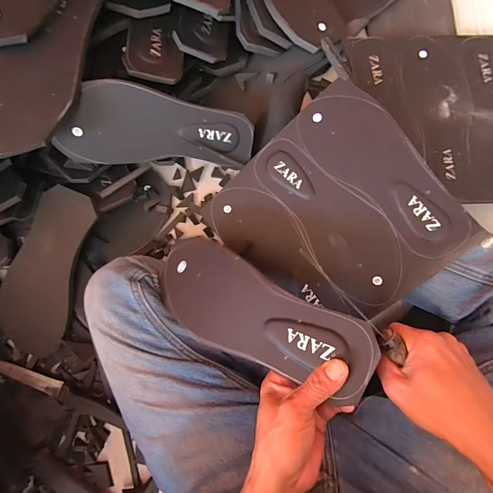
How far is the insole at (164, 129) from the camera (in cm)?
41.6
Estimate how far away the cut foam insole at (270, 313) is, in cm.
32.3
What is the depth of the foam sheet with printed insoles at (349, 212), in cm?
40.4
